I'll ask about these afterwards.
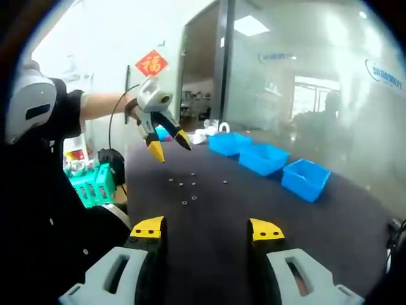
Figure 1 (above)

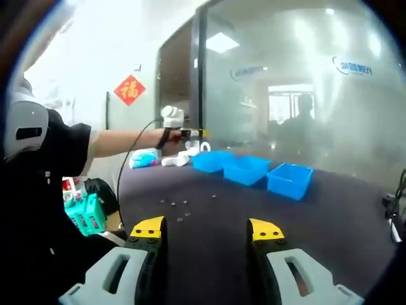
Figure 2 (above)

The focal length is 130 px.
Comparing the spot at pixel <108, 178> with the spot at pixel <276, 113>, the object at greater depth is the spot at pixel <108, 178>.
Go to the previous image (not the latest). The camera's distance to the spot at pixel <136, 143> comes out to 57.7 cm.
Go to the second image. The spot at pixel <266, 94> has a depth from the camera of 61.7 cm.
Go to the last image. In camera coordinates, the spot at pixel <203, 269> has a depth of 13.9 cm.
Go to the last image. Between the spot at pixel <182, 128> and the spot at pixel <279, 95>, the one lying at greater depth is the spot at pixel <279, 95>.
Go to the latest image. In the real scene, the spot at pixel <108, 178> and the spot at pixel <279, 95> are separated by 202.5 cm, point to point.
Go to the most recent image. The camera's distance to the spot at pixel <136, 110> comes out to 152.3 cm.
